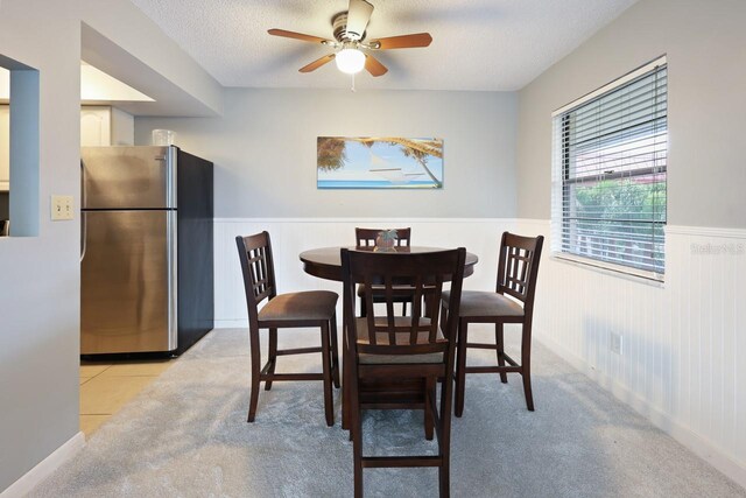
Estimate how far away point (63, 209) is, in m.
1.699
